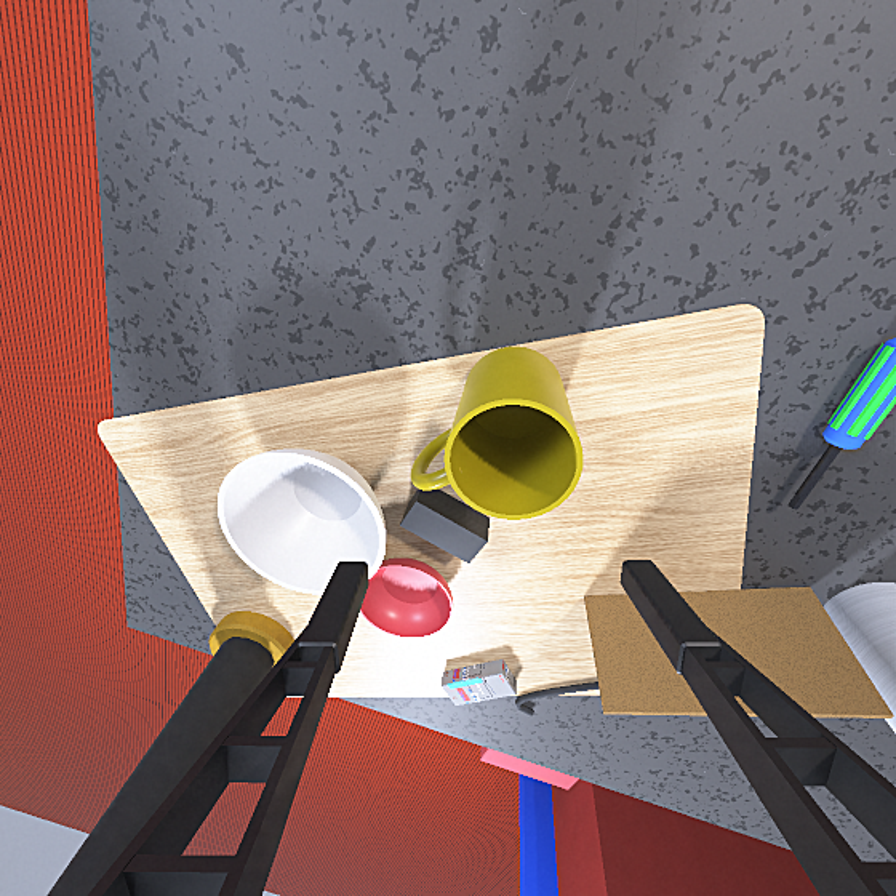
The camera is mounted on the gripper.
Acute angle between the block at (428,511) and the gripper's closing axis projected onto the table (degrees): 31
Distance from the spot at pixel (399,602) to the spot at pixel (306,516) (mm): 122
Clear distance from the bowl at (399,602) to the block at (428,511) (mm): 32
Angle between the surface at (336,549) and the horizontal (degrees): 56
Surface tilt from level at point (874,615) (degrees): 90
